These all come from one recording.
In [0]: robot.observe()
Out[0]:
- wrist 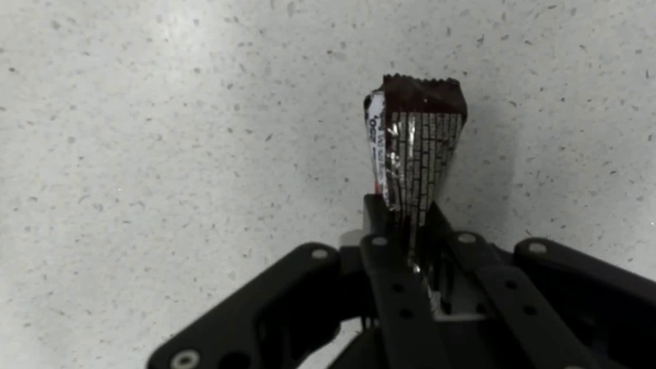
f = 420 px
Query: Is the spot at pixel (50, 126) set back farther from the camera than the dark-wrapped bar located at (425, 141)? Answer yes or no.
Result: yes
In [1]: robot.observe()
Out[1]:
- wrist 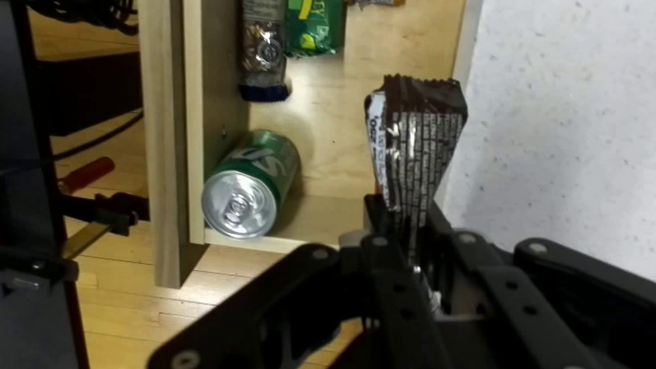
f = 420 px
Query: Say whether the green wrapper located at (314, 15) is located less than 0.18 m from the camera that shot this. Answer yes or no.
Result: no
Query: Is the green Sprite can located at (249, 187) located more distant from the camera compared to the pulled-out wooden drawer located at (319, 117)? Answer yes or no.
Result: no
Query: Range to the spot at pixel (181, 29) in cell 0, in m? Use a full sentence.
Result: The spot at pixel (181, 29) in cell 0 appears at a camera distance of 0.156 m.
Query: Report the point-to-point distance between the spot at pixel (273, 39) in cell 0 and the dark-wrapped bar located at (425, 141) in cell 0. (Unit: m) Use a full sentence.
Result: The spot at pixel (273, 39) in cell 0 and the dark-wrapped bar located at (425, 141) in cell 0 are 0.070 m apart.
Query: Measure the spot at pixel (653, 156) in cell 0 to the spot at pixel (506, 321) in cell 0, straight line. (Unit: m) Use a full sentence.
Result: The actual distance between the spot at pixel (653, 156) in cell 0 and the spot at pixel (506, 321) in cell 0 is close to 0.157 m.
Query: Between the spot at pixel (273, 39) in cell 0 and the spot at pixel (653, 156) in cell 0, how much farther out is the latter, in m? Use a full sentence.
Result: Along the optical axis, the spot at pixel (653, 156) in cell 0 is offset behind the spot at pixel (273, 39) in cell 0 by 0.031 m.
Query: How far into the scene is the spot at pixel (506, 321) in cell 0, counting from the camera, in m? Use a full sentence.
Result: Relative to the camera, the spot at pixel (506, 321) in cell 0 sits at a depth of 0.085 m.
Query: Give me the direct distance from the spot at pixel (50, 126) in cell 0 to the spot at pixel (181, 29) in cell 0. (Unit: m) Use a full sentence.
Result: The actual distance between the spot at pixel (50, 126) in cell 0 and the spot at pixel (181, 29) in cell 0 is close to 0.067 m.
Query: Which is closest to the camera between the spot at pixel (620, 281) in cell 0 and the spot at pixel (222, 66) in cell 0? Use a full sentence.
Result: Of the two, the spot at pixel (620, 281) in cell 0 and the spot at pixel (222, 66) in cell 0, the one nearest the camera is the spot at pixel (620, 281) in cell 0.
